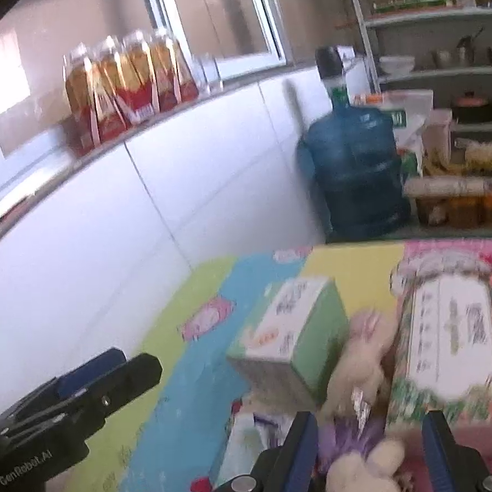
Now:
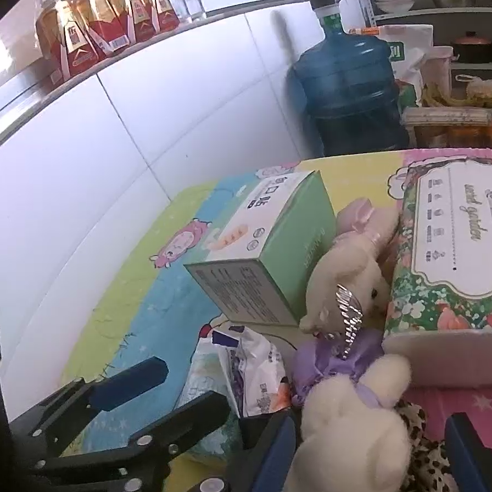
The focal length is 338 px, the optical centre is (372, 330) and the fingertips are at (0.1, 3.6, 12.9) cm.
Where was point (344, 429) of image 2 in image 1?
[356, 490]
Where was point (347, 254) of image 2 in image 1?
[358, 365]
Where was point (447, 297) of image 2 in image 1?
[431, 399]
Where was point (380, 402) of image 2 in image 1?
[382, 473]
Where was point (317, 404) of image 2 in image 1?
[337, 473]
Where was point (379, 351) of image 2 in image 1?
[382, 435]
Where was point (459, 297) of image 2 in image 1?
[439, 399]
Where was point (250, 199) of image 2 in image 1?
[277, 302]
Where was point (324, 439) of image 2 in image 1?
out of view
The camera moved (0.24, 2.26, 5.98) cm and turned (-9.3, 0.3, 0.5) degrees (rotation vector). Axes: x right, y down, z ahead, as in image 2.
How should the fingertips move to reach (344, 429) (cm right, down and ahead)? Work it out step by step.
Same point in image 1: (356, 490)
Lens distortion: too large to triangulate
Estimated depth ≈ 11.8 cm
Right of the camera = (x - centre x) × depth / focal length = (344 - 372) × 11.8 / 338 = -1.0 cm
Down from the camera = (y - centre y) × depth / focal length = (429 - 330) × 11.8 / 338 = 3.5 cm
Offset = (right, down, depth) - fingertips = (-1.0, 3.5, 11.8) - (0.1, 3.6, 12.9) = (-1.1, -0.1, -1.1) cm
If I closed now, would that point be between the fingertips? yes
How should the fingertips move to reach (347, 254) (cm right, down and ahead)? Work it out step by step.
Same point in image 1: (358, 365)
Lens distortion: small
Without the rotation = (358, 365) rotated by (9.3, -0.3, -0.5) degrees = (356, 310)
Parallax in y = 310 - 254 = 56 px
Pixels from centre = 310 - 330 = -20 px
Depth = (focal length × move down - pixels from centre × move ahead) / parallax = (338 × 2.26 - (-20) × 5.98) / 56 = (763.88 - (-119.6)) / 56 = 883.48 / 56 = 15.8 cm
Right of the camera = (x - centre x) × depth / focal length = (347 - 372) × 15.8 / 338 = -1.2 cm
Down from the camera = (y - centre y) × depth / focal length = (254 - 330) × 15.8 / 338 = -3.6 cm
Offset = (right, down, depth) - fingertips = (-1.2, -3.6, 15.8) - (0.1, 3.6, 12.9) = (-1.3, -7.2, 2.9) cm
If I closed now, would that point be between the fingertips? no
